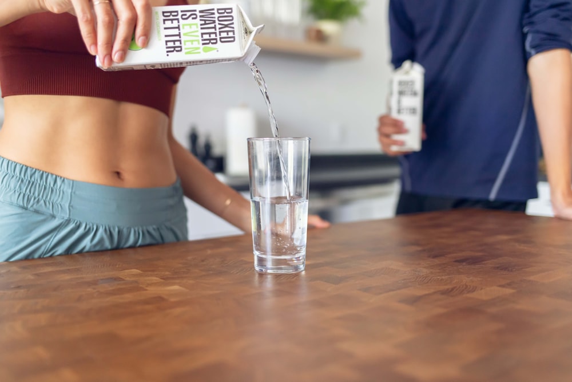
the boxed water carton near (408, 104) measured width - 0.07 m
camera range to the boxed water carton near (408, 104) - 1.71 m
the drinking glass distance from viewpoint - 1.07 m
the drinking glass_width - 0.07 m
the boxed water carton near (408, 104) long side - 0.18 m
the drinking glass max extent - 0.17 m
